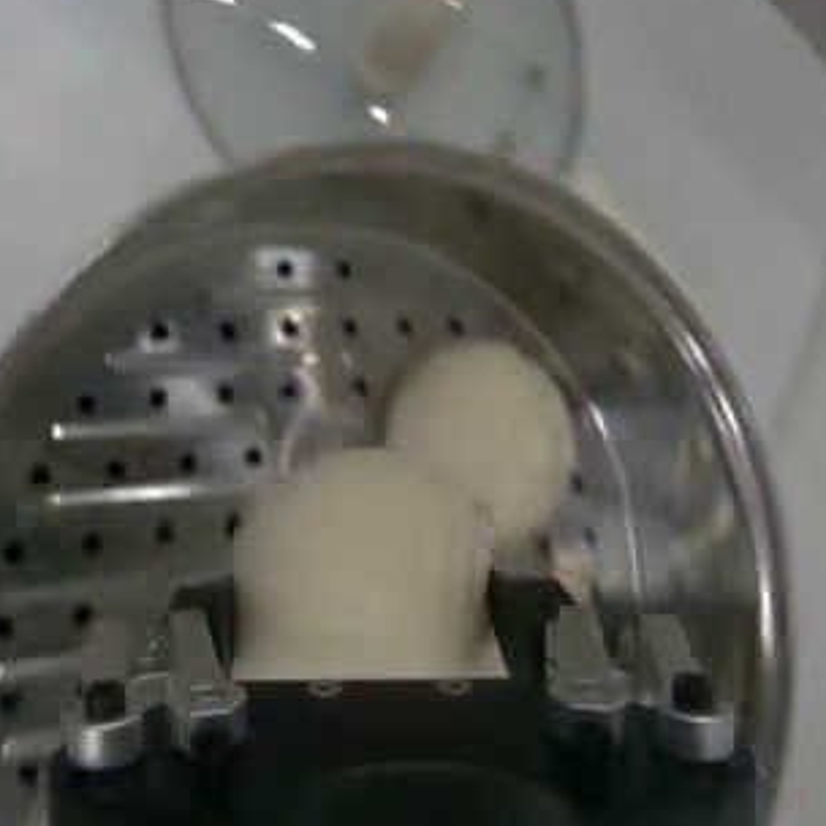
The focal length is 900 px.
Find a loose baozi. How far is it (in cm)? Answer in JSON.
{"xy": [482, 425], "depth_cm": 31.8}
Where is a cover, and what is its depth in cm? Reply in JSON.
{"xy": [370, 12], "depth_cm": 54.3}
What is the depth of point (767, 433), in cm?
63.9
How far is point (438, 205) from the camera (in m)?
0.32
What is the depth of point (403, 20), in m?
0.49
